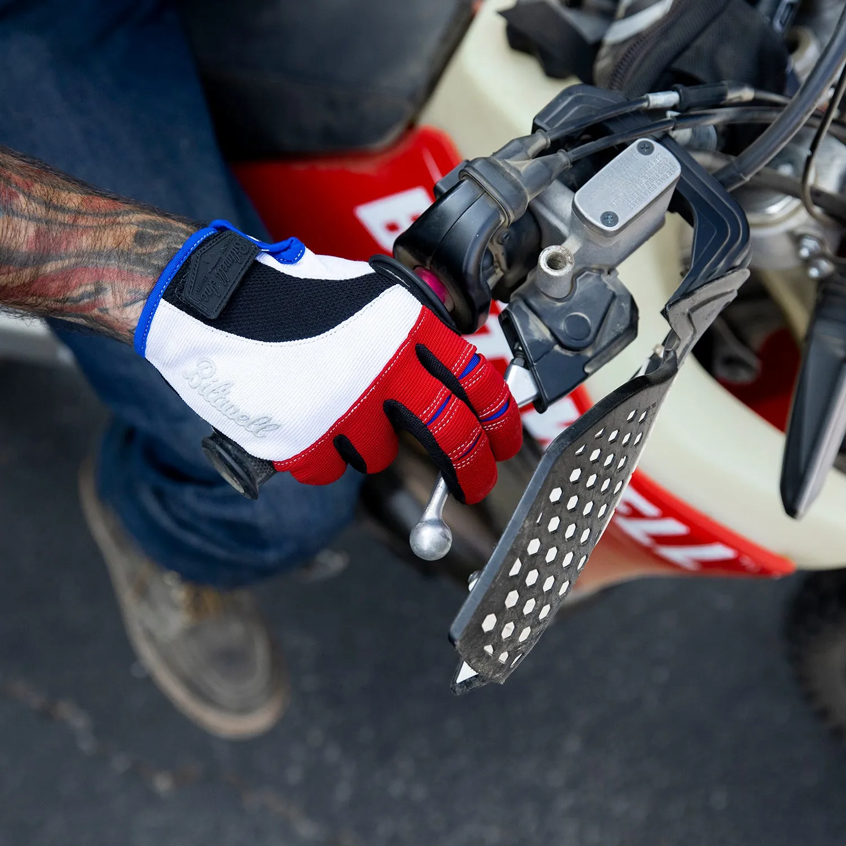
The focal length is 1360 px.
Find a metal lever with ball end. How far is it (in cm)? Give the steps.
Location: (432, 516)
Endpoints: (417, 556), (524, 362)
Size in pixels = sqrt((524 - 417)^2 + (556 - 362)^2) = 222 px
Real size ≈ 8.9 cm
Depth = focal length * real size / size in pixels = 1360 * 8.9 / 222 = 54.5 cm
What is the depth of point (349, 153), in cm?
72.5
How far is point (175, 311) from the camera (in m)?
0.58
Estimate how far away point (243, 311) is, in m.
0.58
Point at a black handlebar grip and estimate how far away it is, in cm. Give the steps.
Location: (237, 465)
Endpoints: (204, 437), (261, 485)
Size in pixels = sqrt((261 - 204)^2 + (485 - 437)^2) = 75 px
Real size ≈ 3.2 cm
Depth = focal length * real size / size in pixels = 1360 * 3.2 / 75 = 58.0 cm
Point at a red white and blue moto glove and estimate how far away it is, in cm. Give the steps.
Location: (324, 363)
Endpoints: (155, 292), (517, 444)
Size in pixels = sqrt((517 - 155)^2 + (444 - 292)^2) = 393 px
Real size ≈ 16.8 cm
Depth = focal length * real size / size in pixels = 1360 * 16.8 / 393 = 58.1 cm
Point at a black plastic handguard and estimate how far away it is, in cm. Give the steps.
Location: (593, 453)
Endpoints: (466, 690), (728, 195)
Size in pixels = sqrt((728 - 466)^2 + (690 - 195)^2) = 560 px
Real size ≈ 21.7 cm
Depth = focal length * real size / size in pixels = 1360 * 21.7 / 560 = 52.7 cm
